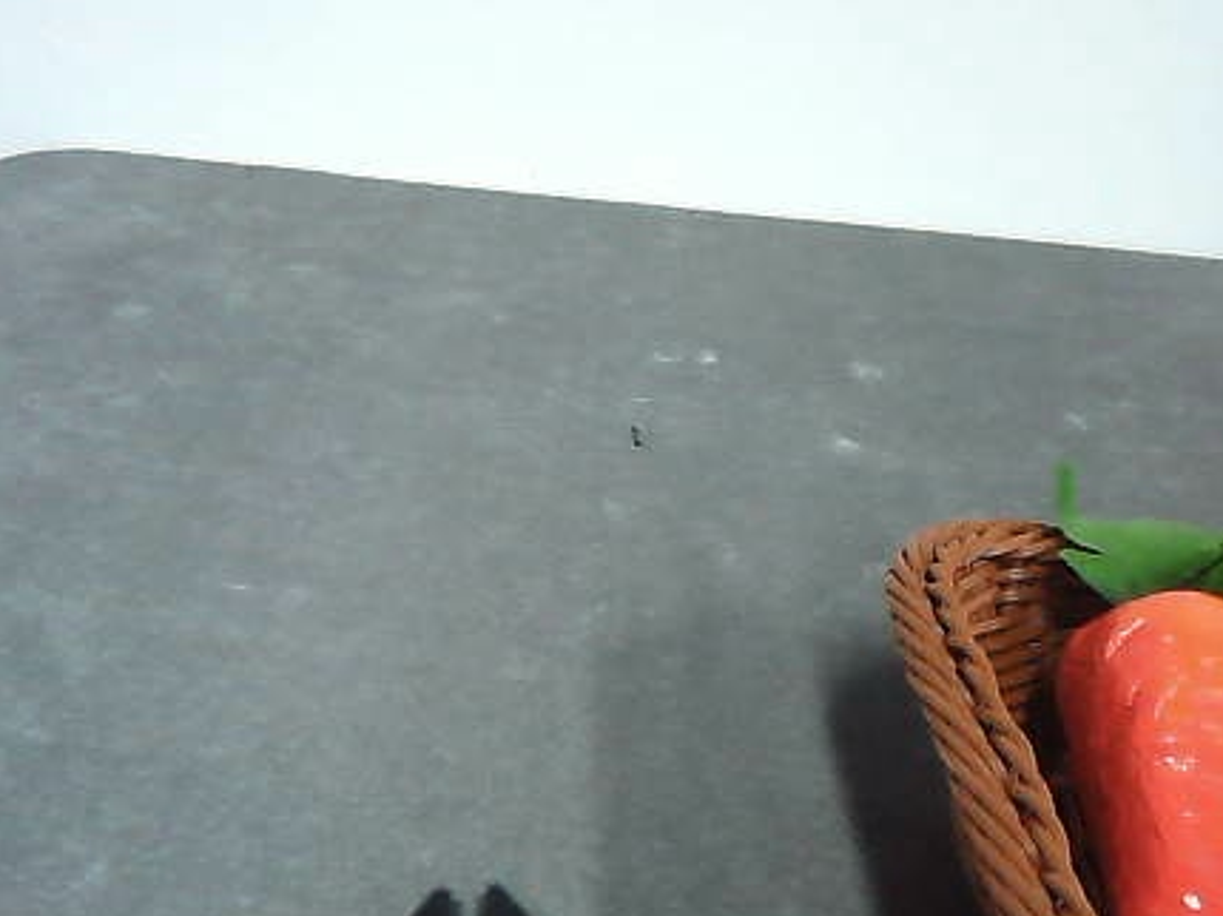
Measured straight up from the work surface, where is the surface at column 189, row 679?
0.0 inches
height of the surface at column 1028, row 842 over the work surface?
2.6 inches
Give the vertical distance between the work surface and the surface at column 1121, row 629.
2.7 inches
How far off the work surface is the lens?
8.4 inches
